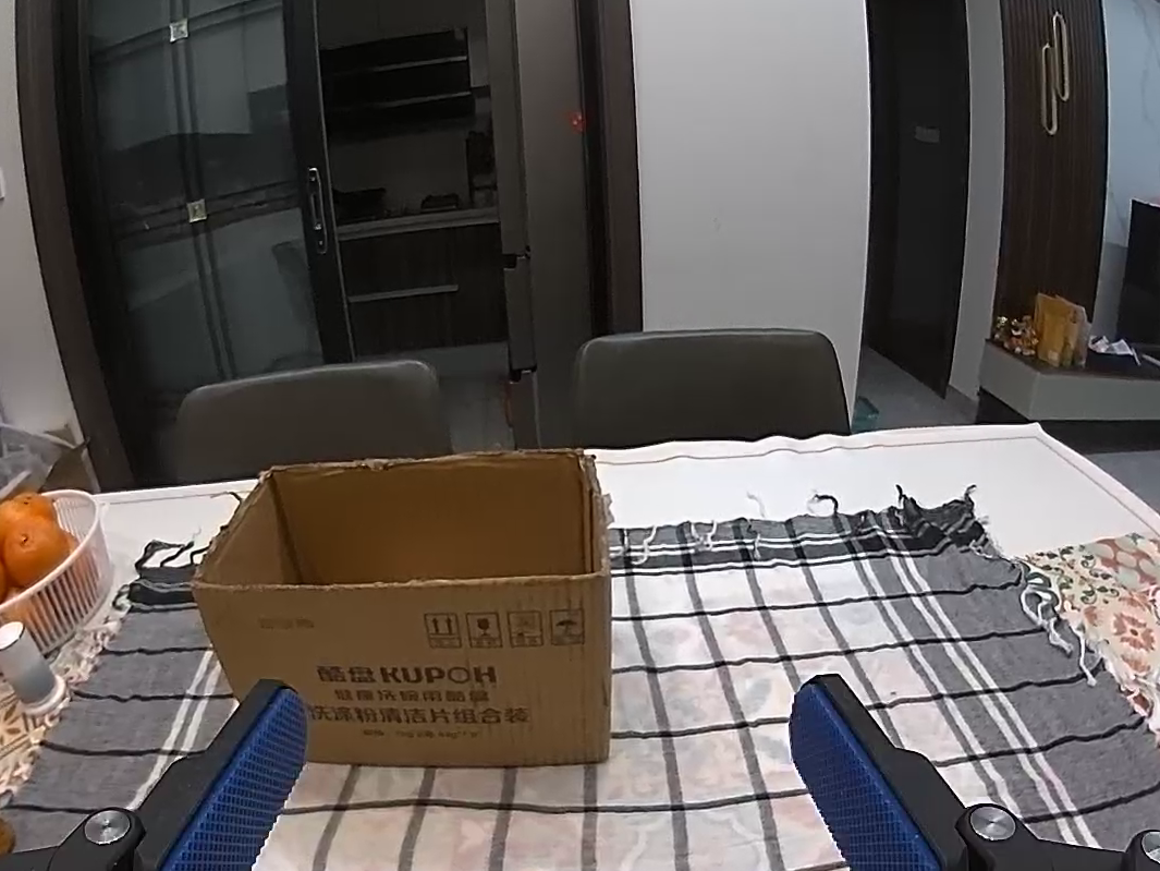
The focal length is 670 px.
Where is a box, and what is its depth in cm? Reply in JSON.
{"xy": [429, 604], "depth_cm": 33.2}
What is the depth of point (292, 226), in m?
1.485
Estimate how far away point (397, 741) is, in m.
0.388
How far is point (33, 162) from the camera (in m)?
1.202
